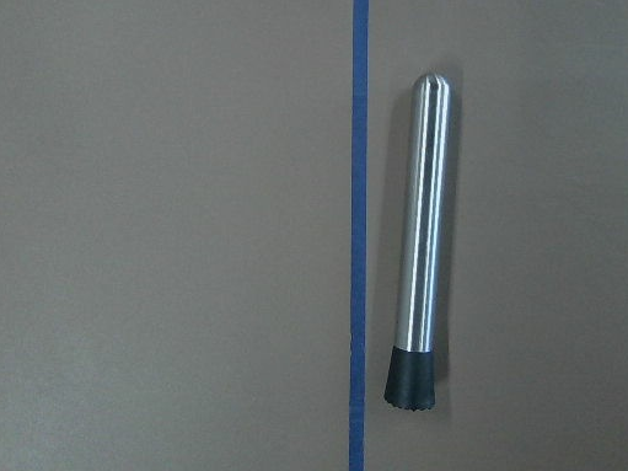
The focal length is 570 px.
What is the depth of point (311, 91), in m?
0.371
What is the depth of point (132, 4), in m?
0.367
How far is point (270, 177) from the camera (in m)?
0.372
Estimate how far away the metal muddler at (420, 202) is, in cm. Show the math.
True span ~ 20.8 cm
Endpoints: (409, 408), (427, 76)
Span in the image = sqrt((427 - 409)**2 + (408 - 76)**2) = 332 px
Distance from the camera = focal length * true span / span in the image = 570 * 20.8 / 332 = 35.7 cm
